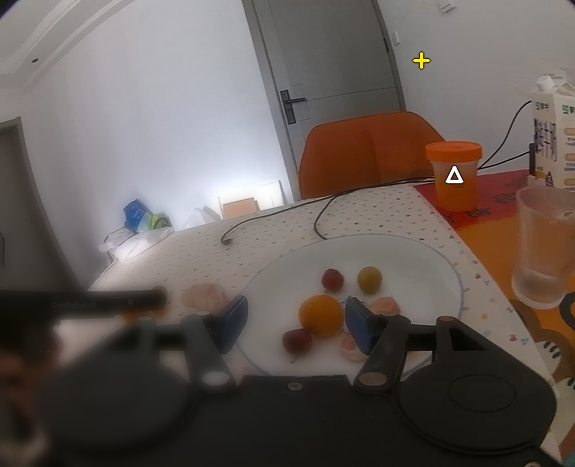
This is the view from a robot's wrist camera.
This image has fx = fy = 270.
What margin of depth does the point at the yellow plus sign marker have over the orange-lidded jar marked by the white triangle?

70.8cm

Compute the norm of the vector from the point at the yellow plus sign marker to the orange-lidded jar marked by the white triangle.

117.2cm

